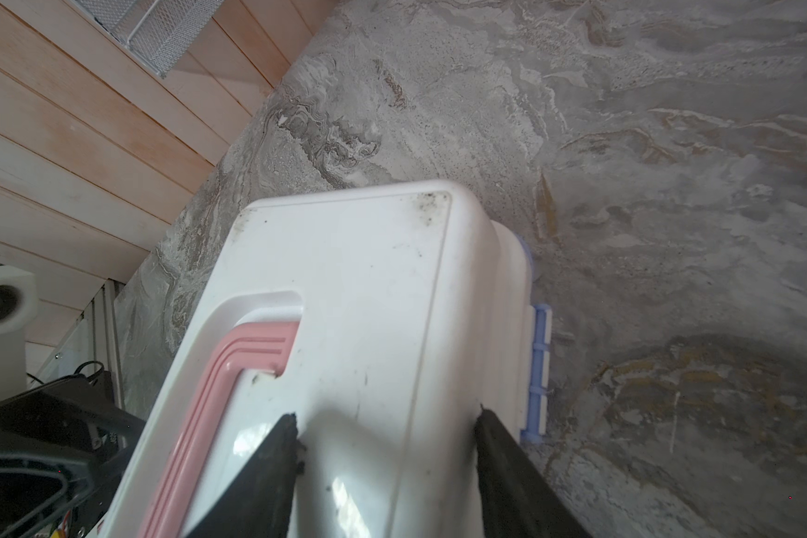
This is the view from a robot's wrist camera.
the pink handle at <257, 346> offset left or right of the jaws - 0.048 m left
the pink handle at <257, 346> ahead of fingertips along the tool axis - 0.036 m
